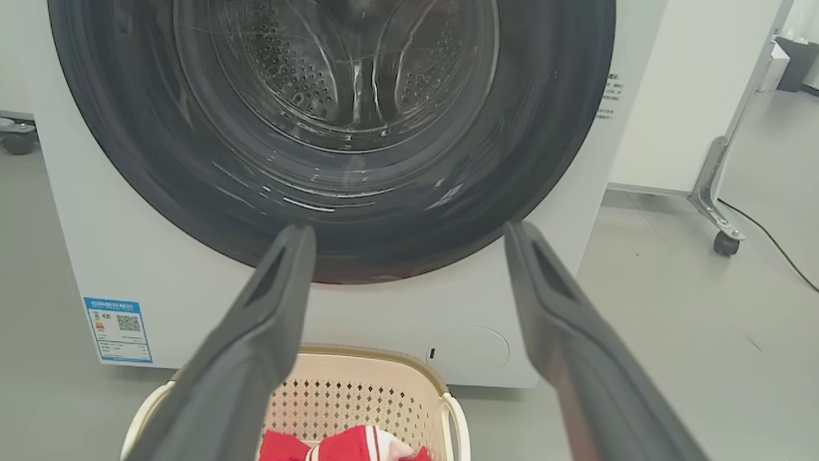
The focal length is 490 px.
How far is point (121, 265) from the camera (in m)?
0.537
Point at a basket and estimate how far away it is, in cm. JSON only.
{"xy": [348, 388], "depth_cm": 51.8}
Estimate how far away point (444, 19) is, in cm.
42.9
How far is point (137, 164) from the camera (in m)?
0.439
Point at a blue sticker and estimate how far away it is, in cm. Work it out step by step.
Position in the image: (118, 328)
Edges: (94, 335), (143, 325)
Size in the image = sqrt((143 - 94)^2 + (335 - 325)^2) = 50 px
Real size ≈ 6.2 cm
Depth = focal length * real size / size in the image = 490 * 6.2 / 50 = 60.8 cm
